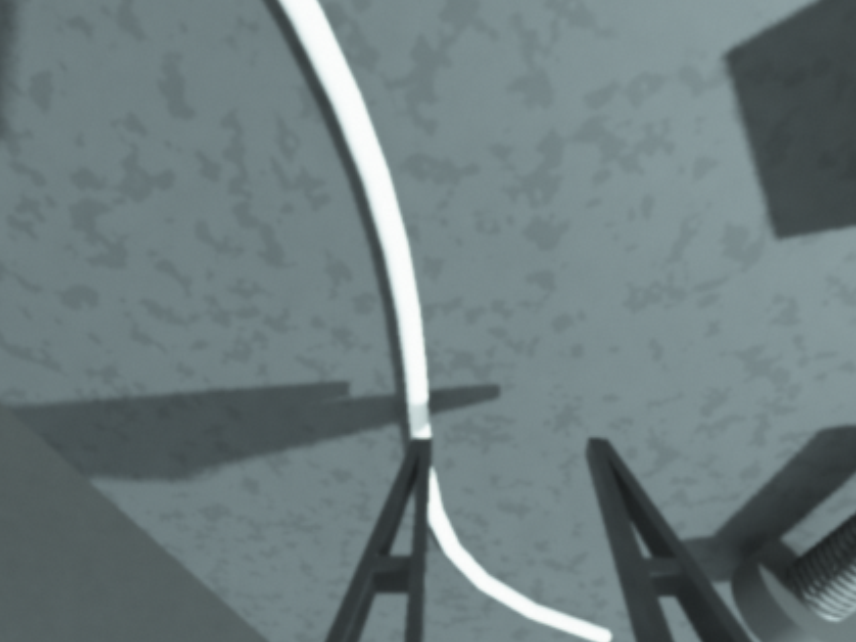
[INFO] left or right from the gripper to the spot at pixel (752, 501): right
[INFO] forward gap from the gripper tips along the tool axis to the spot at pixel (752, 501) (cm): 2
